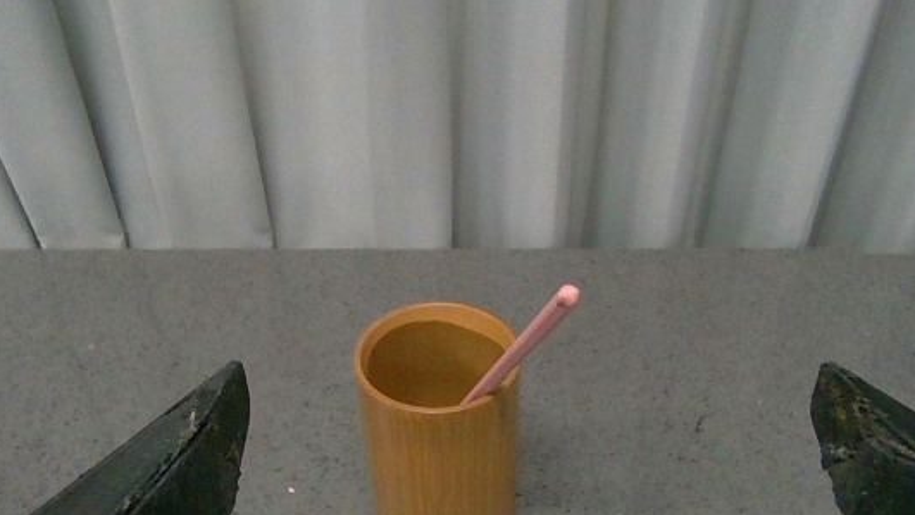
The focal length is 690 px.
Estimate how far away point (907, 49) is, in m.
0.608
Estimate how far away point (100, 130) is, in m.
0.620
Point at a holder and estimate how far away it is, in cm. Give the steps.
Position in the image: (440, 452)
Edge pixels: (366, 441), (516, 441)
Apparent size = 516 - 366 = 150 px
True size ≈ 7.5 cm
Depth = focal length × true size / apparent size = 690 × 7.5 / 150 = 34.5 cm
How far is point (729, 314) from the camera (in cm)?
57.5
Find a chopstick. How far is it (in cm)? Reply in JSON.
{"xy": [521, 345], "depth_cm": 27.5}
